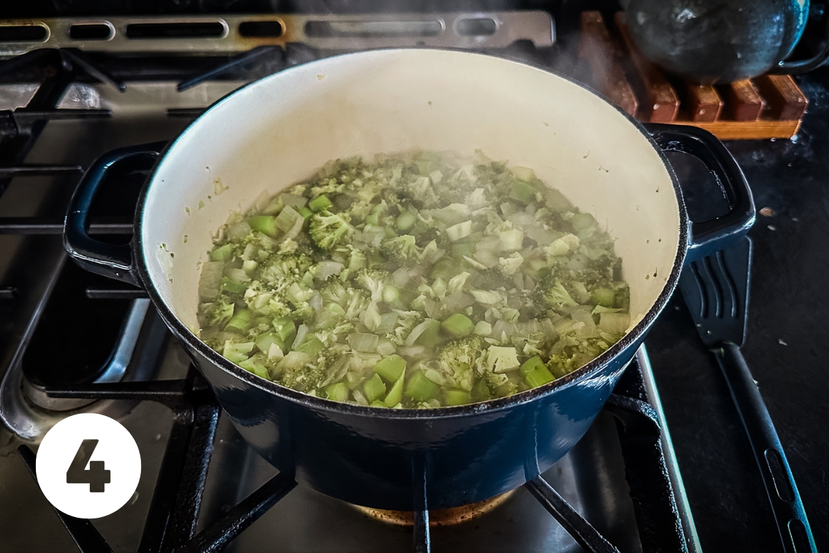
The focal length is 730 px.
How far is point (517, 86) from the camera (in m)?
0.38
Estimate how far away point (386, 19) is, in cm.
47.8
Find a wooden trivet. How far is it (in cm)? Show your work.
Position in the image: (685, 98)
Edges: (577, 53), (798, 126)
Apparent span = √((798 − 577)² + (126 − 53)²) = 233 px
Real span ≈ 14.7 cm
Depth = focal length × real span ÷ apparent span = 730 × 14.7 ÷ 233 = 46.1 cm
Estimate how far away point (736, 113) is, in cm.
45.5
